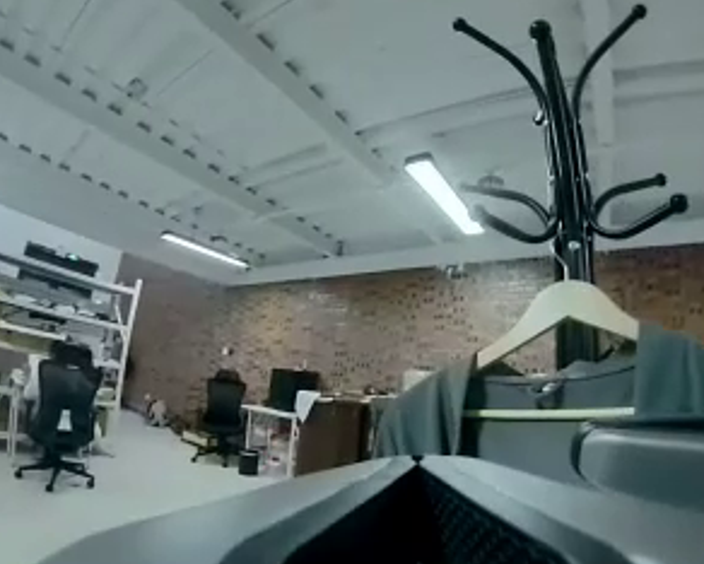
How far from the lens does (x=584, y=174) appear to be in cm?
39.1

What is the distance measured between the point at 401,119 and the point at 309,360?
3079mm

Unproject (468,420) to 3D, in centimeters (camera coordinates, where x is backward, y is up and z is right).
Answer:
(-35.6, -14.8, 12.0)

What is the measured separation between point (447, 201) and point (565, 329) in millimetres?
2275

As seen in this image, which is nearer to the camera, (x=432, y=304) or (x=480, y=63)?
(x=480, y=63)

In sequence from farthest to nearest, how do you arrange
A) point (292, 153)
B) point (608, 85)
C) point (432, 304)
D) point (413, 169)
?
point (432, 304), point (292, 153), point (413, 169), point (608, 85)

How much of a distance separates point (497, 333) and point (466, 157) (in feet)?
5.418

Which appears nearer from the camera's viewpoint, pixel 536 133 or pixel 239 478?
pixel 536 133

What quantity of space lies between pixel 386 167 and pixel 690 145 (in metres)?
2.357

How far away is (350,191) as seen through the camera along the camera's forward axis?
3418mm

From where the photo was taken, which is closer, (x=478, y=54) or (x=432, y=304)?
(x=478, y=54)

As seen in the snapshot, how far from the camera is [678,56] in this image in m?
1.288

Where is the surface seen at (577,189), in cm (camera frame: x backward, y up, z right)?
(-38.3, 11.6, 27.1)

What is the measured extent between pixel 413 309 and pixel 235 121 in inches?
96.86

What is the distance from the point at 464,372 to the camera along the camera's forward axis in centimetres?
37.4

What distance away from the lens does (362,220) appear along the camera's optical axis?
4026mm

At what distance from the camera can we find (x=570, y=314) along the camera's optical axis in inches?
12.93

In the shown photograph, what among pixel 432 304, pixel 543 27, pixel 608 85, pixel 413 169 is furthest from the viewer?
pixel 432 304

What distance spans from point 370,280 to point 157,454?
10.833 ft

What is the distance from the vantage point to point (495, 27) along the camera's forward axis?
151.9cm

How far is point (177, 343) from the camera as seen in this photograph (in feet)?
21.066

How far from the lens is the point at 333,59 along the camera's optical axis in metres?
1.928

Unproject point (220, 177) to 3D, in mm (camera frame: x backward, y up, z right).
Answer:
(-3412, 992, -1265)
